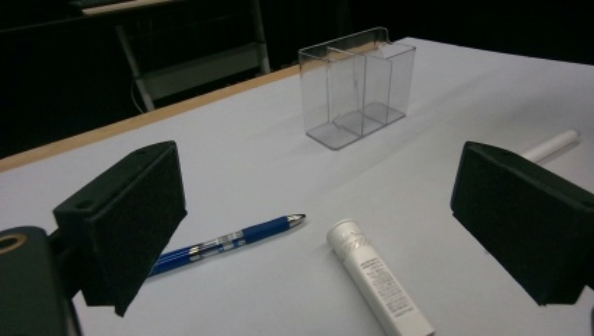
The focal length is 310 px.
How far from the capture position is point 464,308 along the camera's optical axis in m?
0.190

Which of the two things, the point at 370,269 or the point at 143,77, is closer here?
the point at 370,269

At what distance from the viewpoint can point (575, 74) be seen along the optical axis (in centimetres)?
44.6

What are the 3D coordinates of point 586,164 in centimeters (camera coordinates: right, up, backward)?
(27.6, 0.4, -28.8)

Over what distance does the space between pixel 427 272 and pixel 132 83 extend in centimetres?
181.5

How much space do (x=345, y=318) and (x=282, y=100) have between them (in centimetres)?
35.1

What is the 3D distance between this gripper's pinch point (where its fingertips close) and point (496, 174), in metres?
0.056

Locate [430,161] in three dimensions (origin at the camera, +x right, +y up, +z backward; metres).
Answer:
(0.139, 0.007, -0.316)

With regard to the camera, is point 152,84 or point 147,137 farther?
point 152,84

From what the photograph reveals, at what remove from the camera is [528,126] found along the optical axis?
0.350 metres

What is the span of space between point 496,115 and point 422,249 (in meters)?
0.249

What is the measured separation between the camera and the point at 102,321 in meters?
0.206

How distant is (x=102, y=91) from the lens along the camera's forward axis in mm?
1628

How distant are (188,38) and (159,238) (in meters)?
2.231

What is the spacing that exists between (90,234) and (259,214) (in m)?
0.220

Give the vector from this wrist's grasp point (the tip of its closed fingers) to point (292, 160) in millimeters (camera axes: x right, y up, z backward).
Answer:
(-10, 4, -234)

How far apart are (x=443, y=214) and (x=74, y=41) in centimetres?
183.8

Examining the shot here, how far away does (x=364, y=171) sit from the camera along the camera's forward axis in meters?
0.313

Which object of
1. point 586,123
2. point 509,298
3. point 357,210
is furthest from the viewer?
point 586,123

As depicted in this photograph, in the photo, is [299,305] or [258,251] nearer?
[299,305]

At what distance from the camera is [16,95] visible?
1.524 meters

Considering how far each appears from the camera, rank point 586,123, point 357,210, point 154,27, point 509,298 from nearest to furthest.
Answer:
point 509,298, point 357,210, point 586,123, point 154,27

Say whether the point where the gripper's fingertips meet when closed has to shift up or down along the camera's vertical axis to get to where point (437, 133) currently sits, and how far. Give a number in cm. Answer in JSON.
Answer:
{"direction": "up", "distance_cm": 3.6}

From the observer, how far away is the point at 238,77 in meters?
1.923

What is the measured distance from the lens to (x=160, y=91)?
1.683 metres

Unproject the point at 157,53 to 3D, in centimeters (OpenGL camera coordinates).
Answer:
(-83.1, 68.2, -180.2)

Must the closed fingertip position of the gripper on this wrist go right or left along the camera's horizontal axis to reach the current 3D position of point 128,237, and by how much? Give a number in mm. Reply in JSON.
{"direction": "left", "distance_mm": 43}
